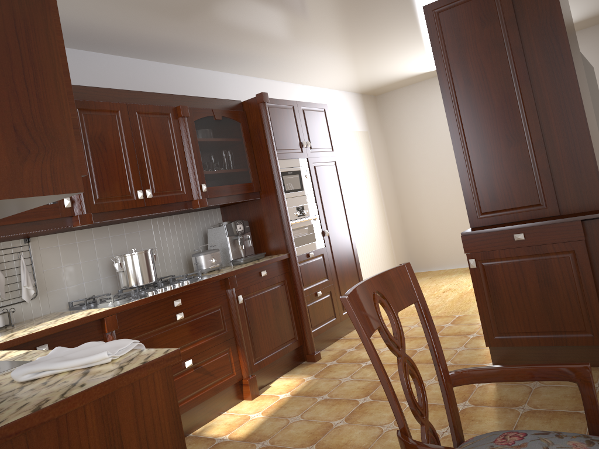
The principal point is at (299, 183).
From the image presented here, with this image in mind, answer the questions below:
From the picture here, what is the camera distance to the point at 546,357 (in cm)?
284

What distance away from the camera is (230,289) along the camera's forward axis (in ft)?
10.8

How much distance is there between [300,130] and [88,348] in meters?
3.11

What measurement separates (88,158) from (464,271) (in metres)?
4.82

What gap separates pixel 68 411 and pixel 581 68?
3.19 meters

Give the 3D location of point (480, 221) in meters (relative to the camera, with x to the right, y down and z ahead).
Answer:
(1.09, 0.23, 3.10)

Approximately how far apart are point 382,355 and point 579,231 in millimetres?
1599

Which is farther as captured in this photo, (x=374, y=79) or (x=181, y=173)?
(x=374, y=79)

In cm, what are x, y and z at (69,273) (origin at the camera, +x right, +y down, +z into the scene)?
(-137, 54, 309)

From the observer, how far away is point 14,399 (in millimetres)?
1186

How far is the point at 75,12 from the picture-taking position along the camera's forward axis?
9.52 ft

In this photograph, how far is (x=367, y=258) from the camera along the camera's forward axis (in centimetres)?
603

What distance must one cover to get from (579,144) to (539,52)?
0.56 meters

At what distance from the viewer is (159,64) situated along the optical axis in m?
4.00

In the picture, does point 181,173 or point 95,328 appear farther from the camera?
point 181,173

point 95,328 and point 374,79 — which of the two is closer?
point 95,328

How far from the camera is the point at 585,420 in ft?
7.19

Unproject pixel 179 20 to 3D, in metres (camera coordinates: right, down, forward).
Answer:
(-0.76, -1.04, 3.30)

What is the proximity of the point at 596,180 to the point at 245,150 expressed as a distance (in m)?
2.32

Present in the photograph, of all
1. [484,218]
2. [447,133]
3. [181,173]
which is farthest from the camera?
[447,133]

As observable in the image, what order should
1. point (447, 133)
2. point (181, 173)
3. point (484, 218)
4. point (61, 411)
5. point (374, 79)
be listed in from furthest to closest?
point (447, 133)
point (374, 79)
point (181, 173)
point (484, 218)
point (61, 411)

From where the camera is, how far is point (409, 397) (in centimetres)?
102

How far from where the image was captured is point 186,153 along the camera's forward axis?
11.1 ft
